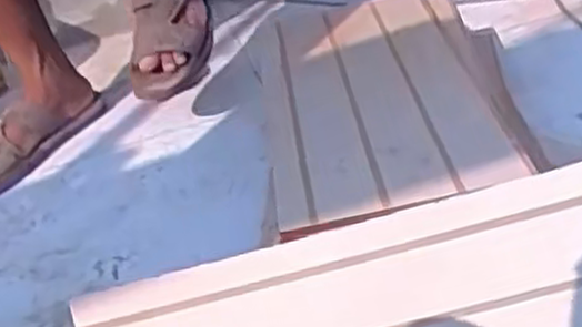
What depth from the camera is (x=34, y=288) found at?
1.013 metres

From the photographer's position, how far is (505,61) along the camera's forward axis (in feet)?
3.952

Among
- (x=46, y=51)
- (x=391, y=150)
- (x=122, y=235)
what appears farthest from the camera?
(x=46, y=51)

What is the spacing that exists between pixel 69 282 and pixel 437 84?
464mm

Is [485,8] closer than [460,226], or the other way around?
[460,226]

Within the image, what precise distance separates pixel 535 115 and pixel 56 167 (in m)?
0.660

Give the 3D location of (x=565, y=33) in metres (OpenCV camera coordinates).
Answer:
(0.387, -0.184, 1.266)

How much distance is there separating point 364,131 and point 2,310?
1.483 feet

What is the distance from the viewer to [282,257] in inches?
29.68

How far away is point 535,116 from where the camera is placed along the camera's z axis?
1.062 meters

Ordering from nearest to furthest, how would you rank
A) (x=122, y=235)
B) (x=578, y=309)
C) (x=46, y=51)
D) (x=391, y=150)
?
(x=578, y=309)
(x=391, y=150)
(x=122, y=235)
(x=46, y=51)

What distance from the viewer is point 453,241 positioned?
74.2 centimetres

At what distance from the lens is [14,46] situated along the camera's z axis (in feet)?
4.283

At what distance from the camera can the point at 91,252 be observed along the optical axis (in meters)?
1.051

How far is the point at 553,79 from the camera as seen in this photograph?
3.735 feet

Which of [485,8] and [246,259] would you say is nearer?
[246,259]

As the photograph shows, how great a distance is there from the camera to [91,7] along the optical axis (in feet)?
5.839

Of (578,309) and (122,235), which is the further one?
(122,235)

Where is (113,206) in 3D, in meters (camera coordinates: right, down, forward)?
(-0.225, 0.054, 1.126)

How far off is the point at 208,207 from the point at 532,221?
0.455 metres

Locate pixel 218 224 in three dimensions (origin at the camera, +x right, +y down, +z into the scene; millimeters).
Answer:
(-85, 70, 1040)

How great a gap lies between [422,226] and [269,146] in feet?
1.378

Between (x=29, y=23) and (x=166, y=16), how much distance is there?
239mm
